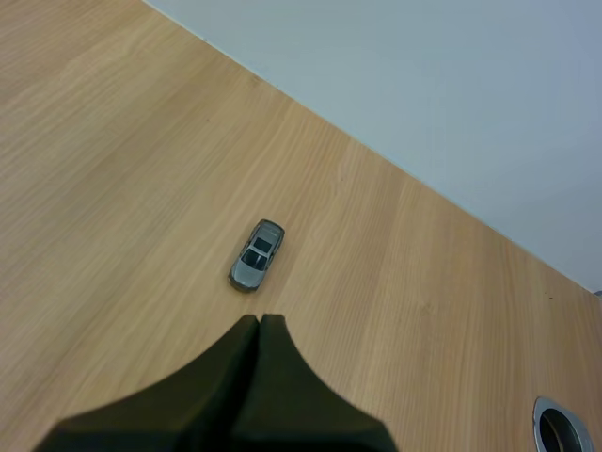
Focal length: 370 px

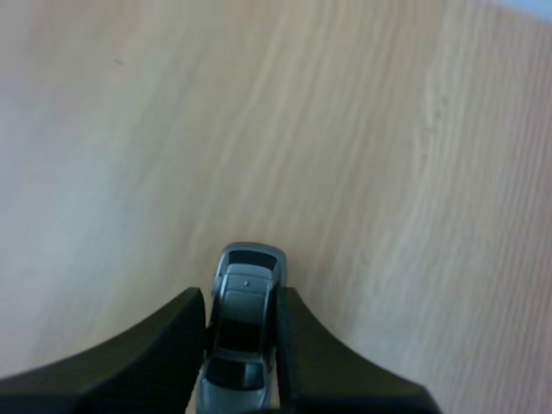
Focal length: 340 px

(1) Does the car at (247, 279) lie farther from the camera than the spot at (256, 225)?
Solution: No.
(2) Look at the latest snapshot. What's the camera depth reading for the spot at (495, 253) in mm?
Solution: 150
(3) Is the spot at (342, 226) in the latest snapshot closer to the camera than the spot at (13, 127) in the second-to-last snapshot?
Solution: Yes.
